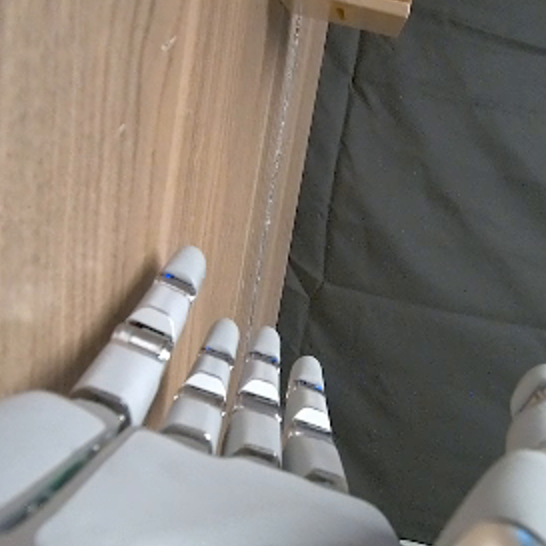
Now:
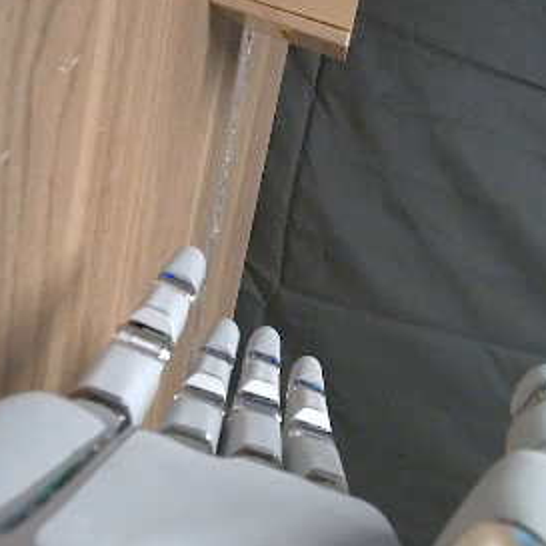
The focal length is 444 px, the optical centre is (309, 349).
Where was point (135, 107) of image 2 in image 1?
[213, 90]
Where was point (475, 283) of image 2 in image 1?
[522, 267]
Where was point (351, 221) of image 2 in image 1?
[392, 211]
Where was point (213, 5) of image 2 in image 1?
out of view
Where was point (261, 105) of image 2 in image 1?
[303, 98]
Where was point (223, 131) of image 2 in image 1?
[275, 122]
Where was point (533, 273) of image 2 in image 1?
out of view
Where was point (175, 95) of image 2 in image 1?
[242, 81]
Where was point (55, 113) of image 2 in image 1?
[157, 89]
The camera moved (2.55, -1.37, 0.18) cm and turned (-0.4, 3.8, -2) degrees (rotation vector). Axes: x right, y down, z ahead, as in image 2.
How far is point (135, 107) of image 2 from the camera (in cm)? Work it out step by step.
In image 1: (213, 90)
Lens distortion: small, but non-square pixels can throw off triangulation
Estimated depth ≈ 20.8 cm
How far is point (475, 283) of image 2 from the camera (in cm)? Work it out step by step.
In image 1: (522, 267)
Lens distortion: small, but non-square pixels can throw off triangulation
Estimated depth ≈ 73.0 cm
